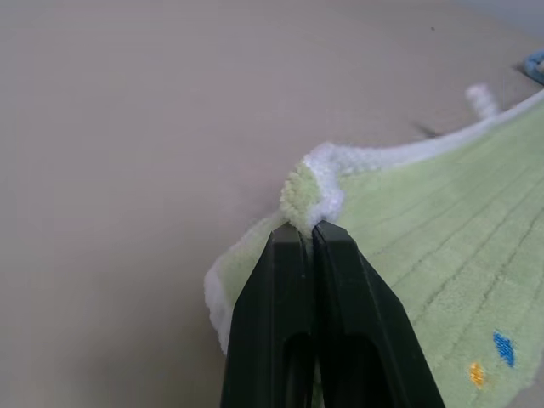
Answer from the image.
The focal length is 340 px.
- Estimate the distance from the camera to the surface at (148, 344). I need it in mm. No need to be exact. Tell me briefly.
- About 111 mm.
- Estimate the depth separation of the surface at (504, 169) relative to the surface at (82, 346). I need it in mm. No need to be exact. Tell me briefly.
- About 94 mm further away.
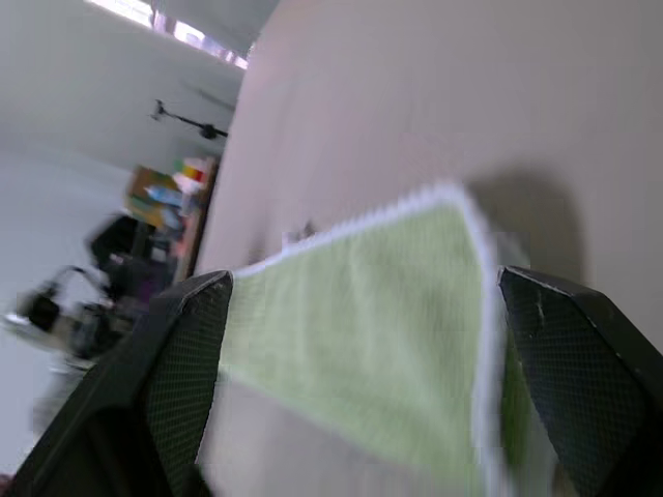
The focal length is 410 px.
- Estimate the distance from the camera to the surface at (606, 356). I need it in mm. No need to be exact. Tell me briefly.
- About 64 mm.
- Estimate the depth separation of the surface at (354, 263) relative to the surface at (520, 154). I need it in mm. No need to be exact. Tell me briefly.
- About 89 mm further away.
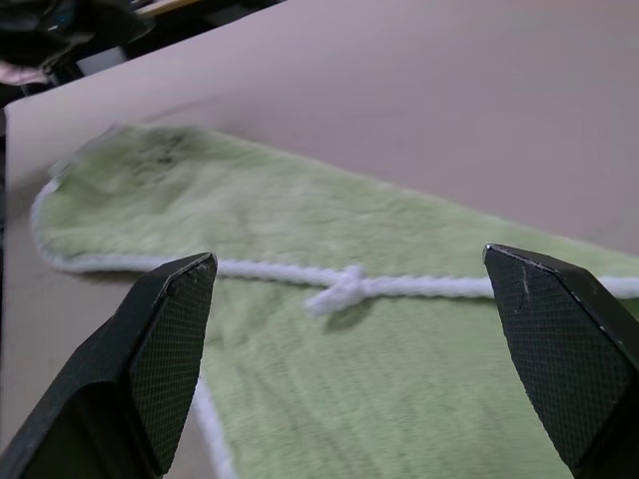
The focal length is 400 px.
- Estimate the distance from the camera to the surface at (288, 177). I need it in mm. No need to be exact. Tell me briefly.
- About 304 mm.
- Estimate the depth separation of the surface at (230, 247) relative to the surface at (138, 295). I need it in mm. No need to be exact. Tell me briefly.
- About 182 mm further away.
